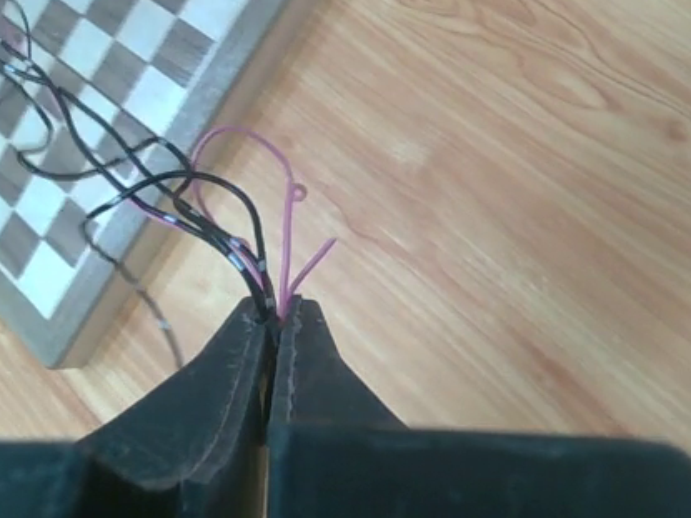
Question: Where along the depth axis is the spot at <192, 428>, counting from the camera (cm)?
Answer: Somewhere near 8.1 cm.

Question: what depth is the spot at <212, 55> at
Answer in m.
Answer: That's 0.368 m.

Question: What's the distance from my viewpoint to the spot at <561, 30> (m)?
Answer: I'd say 0.330 m.

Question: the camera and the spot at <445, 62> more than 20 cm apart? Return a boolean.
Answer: True

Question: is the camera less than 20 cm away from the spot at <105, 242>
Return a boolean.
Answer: False

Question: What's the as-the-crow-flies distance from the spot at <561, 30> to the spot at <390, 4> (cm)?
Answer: They're about 8.6 cm apart.

